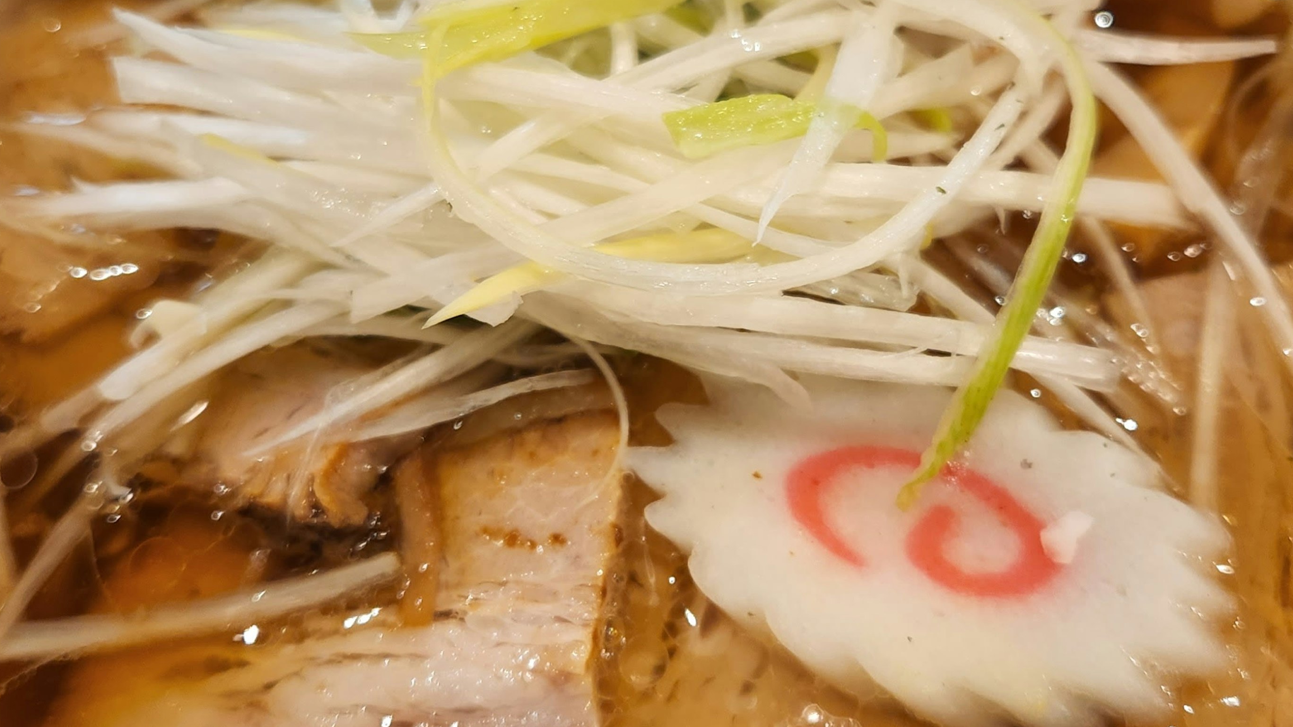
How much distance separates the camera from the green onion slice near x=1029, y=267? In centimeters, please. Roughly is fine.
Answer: 18 centimeters.
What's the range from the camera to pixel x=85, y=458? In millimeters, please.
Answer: 187 millimeters.
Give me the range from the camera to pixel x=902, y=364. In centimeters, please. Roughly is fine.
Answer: 18 centimeters.
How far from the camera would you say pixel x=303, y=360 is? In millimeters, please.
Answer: 189 millimeters.
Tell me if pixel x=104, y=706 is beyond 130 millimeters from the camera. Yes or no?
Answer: Yes.
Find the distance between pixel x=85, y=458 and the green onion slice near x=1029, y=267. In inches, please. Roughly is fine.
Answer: 4 inches.
